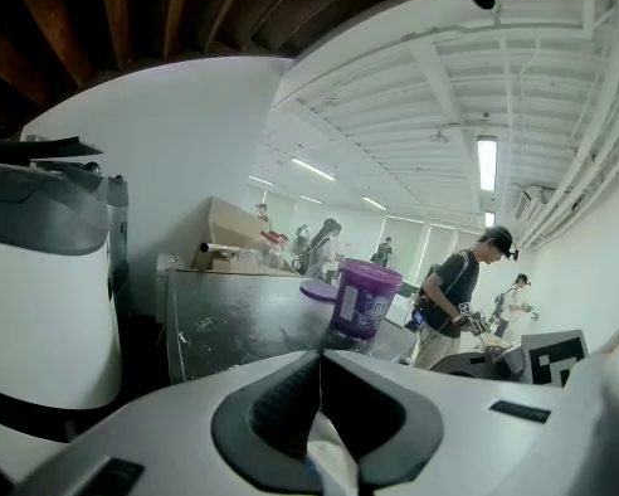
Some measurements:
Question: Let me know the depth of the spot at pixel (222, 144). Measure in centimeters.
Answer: around 128.0 centimeters

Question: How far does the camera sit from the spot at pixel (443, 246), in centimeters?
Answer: around 419.6 centimeters

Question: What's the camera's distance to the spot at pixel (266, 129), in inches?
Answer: around 118.9 inches

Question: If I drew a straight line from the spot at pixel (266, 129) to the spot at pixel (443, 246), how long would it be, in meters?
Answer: around 4.751 meters

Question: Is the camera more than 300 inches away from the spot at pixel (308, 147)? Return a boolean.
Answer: false

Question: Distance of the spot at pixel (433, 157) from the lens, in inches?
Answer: around 95.5 inches

